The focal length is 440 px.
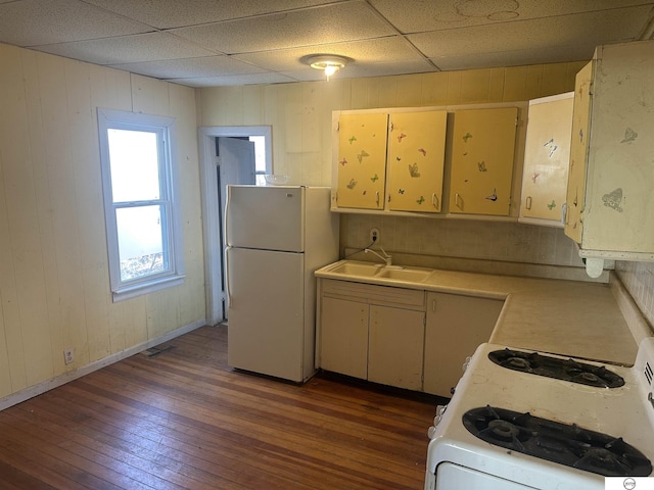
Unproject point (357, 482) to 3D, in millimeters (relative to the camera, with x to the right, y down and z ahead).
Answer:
(162, 1274, 2346)

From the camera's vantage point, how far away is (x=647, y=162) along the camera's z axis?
1.33m

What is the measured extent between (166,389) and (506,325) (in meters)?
2.53

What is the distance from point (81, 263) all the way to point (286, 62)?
7.15ft

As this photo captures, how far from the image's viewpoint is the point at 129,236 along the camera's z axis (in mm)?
3824

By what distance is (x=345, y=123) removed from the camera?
11.1 feet

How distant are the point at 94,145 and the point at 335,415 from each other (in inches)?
107

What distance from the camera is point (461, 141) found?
3.05m

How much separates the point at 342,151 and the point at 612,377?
2.39m

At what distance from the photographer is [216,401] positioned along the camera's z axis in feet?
10.4

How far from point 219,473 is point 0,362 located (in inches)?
67.4

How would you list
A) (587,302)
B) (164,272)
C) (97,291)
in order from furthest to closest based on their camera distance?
(164,272) → (97,291) → (587,302)

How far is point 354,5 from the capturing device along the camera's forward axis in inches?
79.0

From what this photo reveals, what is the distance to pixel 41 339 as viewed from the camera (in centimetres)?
314

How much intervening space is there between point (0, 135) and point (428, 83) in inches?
118

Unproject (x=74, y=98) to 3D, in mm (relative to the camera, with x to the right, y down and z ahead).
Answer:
(-1871, -1085, 3236)

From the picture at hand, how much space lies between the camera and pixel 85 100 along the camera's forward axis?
332 cm

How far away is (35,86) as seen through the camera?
298cm

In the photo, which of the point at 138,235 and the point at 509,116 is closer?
the point at 509,116

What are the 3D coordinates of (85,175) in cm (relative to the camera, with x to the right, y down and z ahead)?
(-185, -53, 334)

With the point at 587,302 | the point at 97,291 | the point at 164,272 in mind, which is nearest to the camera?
the point at 587,302

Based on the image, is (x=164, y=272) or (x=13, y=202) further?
(x=164, y=272)

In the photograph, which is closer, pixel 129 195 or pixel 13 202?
pixel 13 202
